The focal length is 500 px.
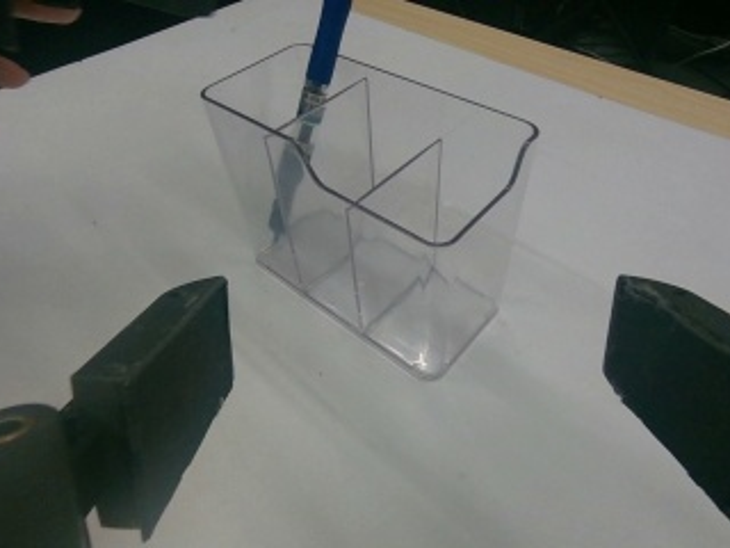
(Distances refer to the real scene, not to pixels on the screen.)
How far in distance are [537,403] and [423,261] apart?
94mm

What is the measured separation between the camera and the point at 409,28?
525mm

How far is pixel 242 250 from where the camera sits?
11.44 inches

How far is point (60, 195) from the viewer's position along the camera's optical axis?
1.108ft

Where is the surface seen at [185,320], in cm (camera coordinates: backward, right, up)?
(-7.9, -2.8, -0.7)

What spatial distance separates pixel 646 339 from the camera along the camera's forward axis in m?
0.079

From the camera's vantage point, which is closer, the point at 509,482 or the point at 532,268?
the point at 509,482

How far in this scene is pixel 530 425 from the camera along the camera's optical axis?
0.681 ft

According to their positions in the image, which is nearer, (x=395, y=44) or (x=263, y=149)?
(x=263, y=149)

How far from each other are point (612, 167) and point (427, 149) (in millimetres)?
176

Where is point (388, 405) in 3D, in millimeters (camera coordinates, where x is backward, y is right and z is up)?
(-218, 11, -58)

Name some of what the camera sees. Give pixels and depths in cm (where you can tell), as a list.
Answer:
- pen [327,42]
- organizer [409,245]: 16.8 cm

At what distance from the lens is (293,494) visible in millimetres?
196

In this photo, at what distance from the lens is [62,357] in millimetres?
248

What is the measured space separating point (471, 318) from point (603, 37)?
1.922 m

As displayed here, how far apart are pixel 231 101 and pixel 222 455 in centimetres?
15.2

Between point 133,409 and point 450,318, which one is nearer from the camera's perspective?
point 133,409

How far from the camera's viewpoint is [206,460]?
208mm
